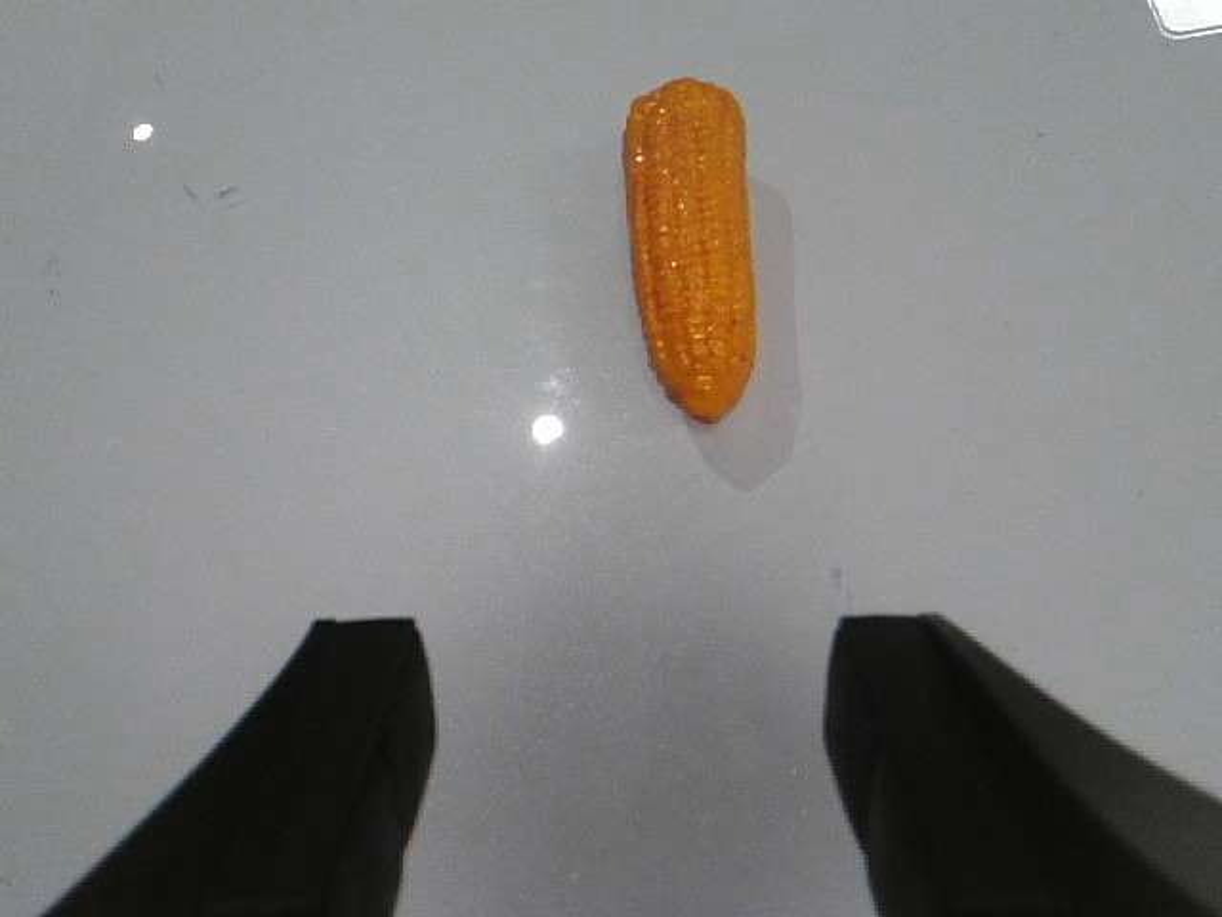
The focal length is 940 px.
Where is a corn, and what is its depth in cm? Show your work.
Pixel: (684, 134)
Edges: (632, 254), (752, 246)
Span in the image = sqrt((752 - 632)**2 + (254 - 246)**2) = 120 px
True span ~ 4.2 cm
Depth = focal length * true span / span in the image = 940 * 4.2 / 120 = 32.9 cm
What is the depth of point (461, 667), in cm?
30.7
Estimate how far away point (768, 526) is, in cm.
30.5
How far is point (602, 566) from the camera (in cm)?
31.2
